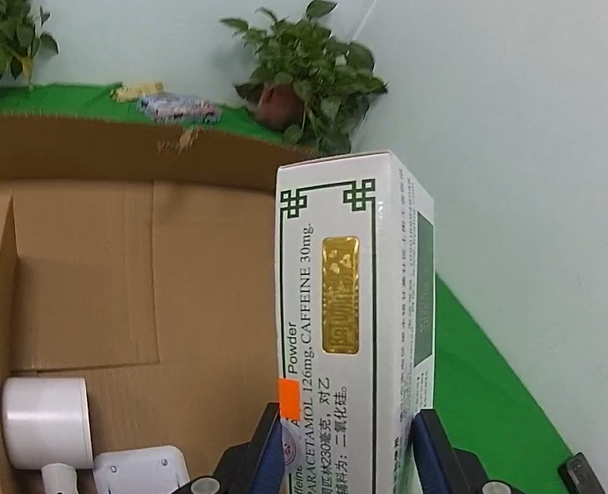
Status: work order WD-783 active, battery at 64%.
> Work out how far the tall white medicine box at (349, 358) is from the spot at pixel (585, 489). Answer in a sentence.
It comes to 57.1 cm.
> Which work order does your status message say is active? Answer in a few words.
Work order WD-783
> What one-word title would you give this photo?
Medicine
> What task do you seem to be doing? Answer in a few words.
Picking up a medicine box
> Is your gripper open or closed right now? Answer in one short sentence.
It is closed around a white box.
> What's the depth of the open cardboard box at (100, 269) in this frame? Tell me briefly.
Roughly 29.3 cm.
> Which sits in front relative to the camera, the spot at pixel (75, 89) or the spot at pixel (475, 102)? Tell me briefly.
Looks like the spot at pixel (475, 102).
